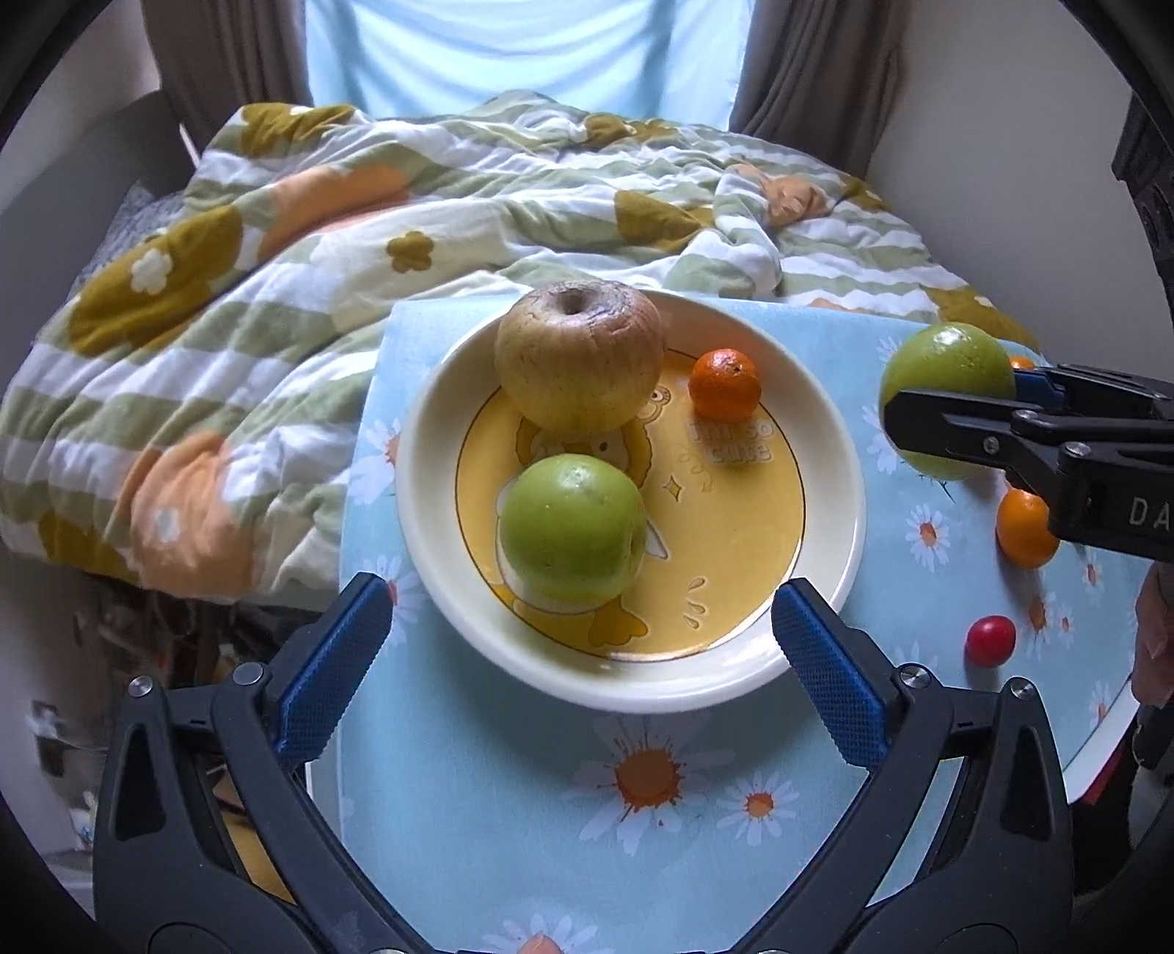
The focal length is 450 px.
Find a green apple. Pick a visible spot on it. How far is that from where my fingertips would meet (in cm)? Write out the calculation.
Where the fingertips would meet: pixel (583, 566), depth ≈ 13.1 cm
Green apple: pixel (572, 528), depth ≈ 13.8 cm
Forward = object depth − fingertip depth = 13.8 − 13.1 = 0.7 cm
Right of the fingertips ≈ -0.3 cm
Down from the fingertips ≈ -1.0 cm
Total distance = √(forward² + right² + down²) = √(0.7² + (-0.3)² + (-1.0)²) = 1.3 cm
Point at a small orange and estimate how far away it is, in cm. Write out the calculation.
Location: (723, 382)
Edges: (724, 348), (724, 422)
Size in pixels = 422 − 348 = 74 px
Physical size ≈ 3.5 cm
Depth = focal length × physical size / size in pixels = 450 × 3.5 / 74 = 21.3 cm
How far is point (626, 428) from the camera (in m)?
0.22
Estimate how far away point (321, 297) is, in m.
0.48
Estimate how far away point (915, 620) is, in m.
0.18
